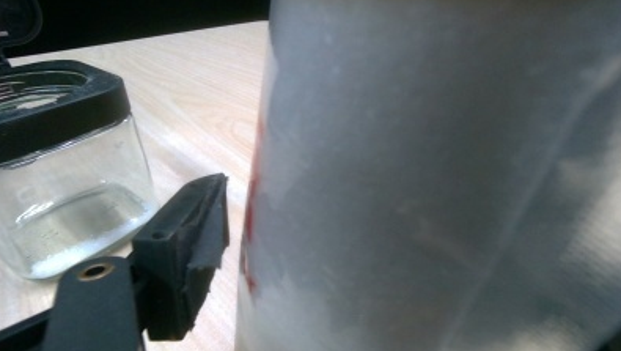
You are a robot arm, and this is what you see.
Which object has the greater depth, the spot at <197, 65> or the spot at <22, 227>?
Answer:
the spot at <197, 65>
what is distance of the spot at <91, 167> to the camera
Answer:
about 15.5 centimeters
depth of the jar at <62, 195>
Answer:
about 15.1 centimeters
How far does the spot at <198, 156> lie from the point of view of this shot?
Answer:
about 26.2 centimeters
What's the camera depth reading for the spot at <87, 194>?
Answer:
about 15.9 centimeters
